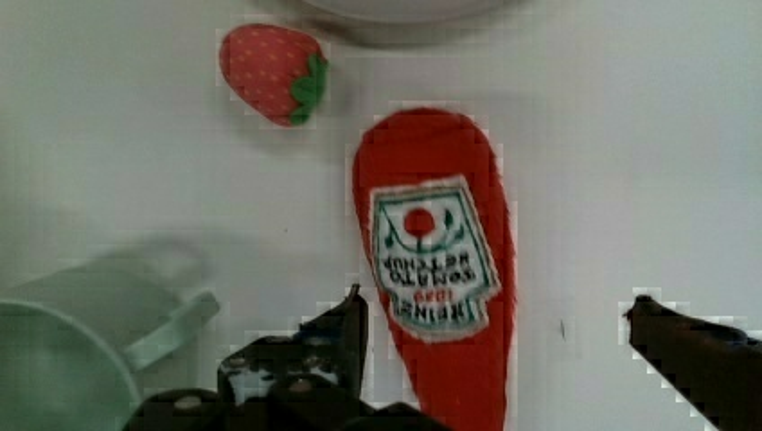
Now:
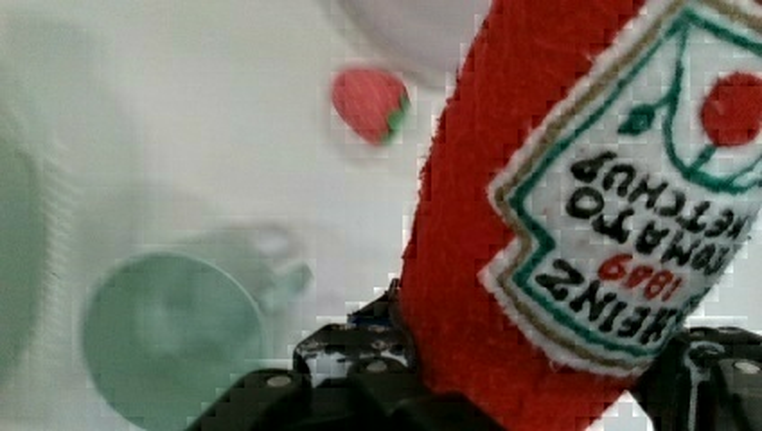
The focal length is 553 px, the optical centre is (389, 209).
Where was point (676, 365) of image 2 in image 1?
on the gripper
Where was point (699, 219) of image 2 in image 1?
moved
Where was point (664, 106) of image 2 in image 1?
moved
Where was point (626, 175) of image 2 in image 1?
moved
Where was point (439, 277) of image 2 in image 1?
moved
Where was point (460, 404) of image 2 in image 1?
on the gripper
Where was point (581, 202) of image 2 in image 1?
moved
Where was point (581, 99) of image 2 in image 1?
moved
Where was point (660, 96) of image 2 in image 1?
moved
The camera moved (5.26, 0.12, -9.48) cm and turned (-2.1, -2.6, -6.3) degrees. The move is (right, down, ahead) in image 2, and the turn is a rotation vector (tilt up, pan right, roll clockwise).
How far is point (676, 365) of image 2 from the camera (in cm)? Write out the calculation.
Match in image 1: it moves with the camera, so can't triangulate
Depth ≈ 12.1 cm
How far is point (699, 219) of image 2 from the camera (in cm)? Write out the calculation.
Match in image 1: it moved, so can't triangulate
Depth ≈ 9.6 cm
